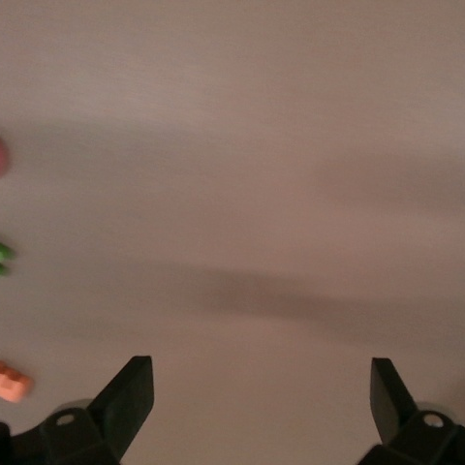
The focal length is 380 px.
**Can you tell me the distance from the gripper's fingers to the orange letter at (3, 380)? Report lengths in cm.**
22.8 cm

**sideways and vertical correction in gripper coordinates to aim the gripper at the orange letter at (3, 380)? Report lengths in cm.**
left: 19.6 cm and down: 5.2 cm

